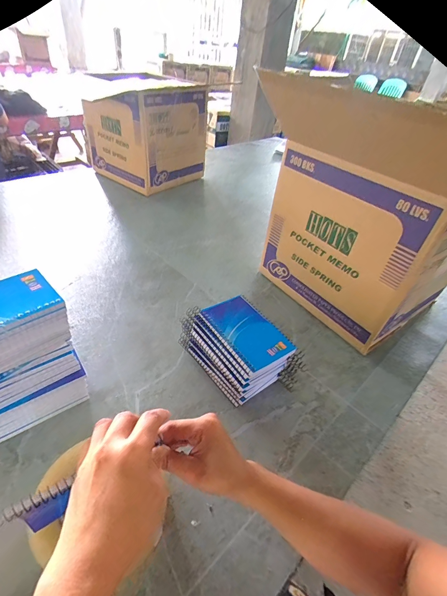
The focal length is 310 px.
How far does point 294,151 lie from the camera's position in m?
0.528

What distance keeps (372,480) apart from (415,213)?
1230mm

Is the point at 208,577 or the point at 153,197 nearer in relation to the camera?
the point at 208,577

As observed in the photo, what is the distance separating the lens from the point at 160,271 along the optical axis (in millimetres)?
697

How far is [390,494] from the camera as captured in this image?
120.5 centimetres

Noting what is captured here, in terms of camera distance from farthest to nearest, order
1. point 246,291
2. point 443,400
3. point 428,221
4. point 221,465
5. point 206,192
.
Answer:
point 443,400, point 206,192, point 246,291, point 428,221, point 221,465

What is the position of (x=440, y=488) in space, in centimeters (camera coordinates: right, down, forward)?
(89.3, 78.5, 126.0)

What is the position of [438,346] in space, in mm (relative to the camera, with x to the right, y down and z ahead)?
(415, 94, 591)

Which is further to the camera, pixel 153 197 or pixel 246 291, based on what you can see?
pixel 153 197

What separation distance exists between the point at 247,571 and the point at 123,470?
8.40 inches

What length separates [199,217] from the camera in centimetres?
93.2

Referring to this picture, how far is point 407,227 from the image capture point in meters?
0.418

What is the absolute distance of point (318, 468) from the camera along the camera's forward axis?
1.329 feet

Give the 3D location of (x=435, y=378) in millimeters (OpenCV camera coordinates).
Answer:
(1180, 447, 1697)

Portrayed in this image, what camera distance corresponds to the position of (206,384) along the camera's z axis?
18.83 inches

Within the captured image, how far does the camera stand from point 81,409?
1.423ft

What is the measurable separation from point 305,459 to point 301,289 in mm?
323

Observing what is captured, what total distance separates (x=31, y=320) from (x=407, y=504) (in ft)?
4.858

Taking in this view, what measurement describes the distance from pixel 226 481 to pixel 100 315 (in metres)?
0.388

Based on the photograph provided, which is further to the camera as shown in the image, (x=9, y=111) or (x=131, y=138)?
(x=9, y=111)

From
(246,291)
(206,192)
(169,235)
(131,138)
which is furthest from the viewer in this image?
(206,192)

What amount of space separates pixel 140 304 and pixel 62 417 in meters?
0.243

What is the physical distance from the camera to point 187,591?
30.3cm
